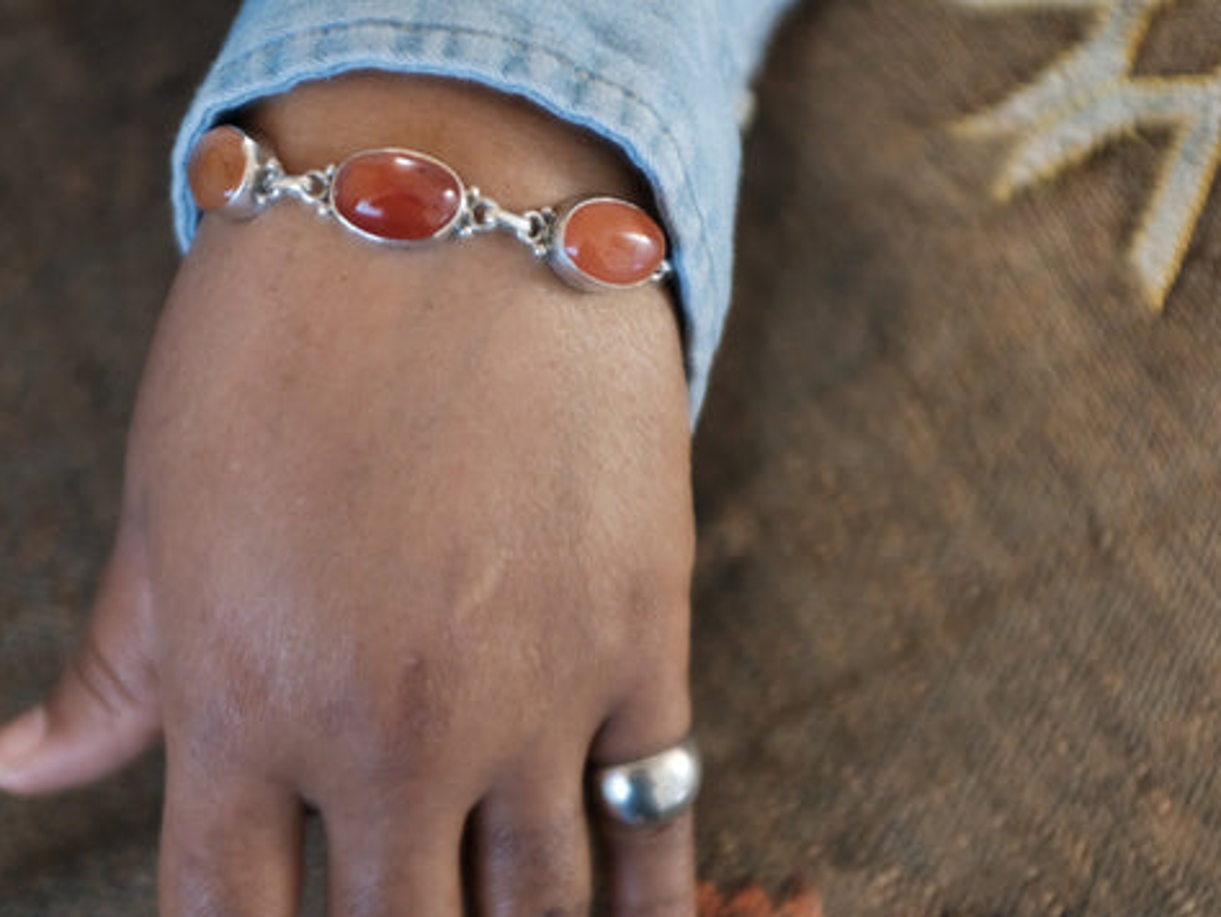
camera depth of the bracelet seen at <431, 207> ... 334 millimetres
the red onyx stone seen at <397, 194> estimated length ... 18 millimetres
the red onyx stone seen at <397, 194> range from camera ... 333 millimetres
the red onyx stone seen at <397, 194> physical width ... 12 millimetres
